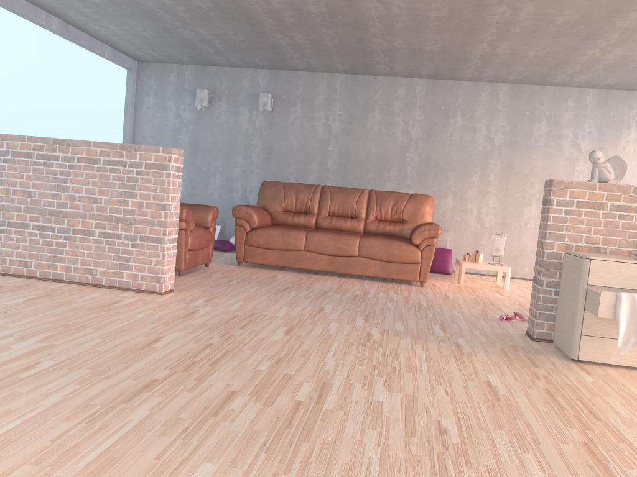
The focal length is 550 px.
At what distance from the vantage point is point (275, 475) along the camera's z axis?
156 centimetres

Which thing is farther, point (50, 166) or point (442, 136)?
point (442, 136)

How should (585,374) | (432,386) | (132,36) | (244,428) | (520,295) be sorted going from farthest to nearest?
(132,36), (520,295), (585,374), (432,386), (244,428)

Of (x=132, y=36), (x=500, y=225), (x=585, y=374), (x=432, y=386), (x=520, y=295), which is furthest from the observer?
(x=500, y=225)

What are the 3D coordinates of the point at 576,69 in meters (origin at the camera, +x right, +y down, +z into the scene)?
(2.83, -1.86, 6.06)

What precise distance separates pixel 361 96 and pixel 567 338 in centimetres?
481

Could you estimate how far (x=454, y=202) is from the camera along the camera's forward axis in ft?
23.5

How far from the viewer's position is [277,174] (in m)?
7.51

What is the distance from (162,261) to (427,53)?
12.3 feet

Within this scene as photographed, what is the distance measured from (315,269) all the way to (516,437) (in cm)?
384

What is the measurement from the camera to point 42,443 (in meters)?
1.62

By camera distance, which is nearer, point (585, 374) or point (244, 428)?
point (244, 428)

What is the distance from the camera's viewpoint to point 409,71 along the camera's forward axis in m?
6.82

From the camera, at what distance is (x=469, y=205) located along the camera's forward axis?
7.15 metres

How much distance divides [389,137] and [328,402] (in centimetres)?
553

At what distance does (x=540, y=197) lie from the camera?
23.0 ft

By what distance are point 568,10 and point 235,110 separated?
444 cm

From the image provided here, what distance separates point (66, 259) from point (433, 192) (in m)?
4.66

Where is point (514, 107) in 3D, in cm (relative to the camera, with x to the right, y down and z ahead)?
(249, -167, 700)

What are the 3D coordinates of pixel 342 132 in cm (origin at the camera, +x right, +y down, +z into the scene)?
(32, -141, 734)

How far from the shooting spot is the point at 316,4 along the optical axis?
4776 mm

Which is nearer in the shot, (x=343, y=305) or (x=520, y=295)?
(x=343, y=305)

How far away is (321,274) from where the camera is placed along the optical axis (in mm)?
5859
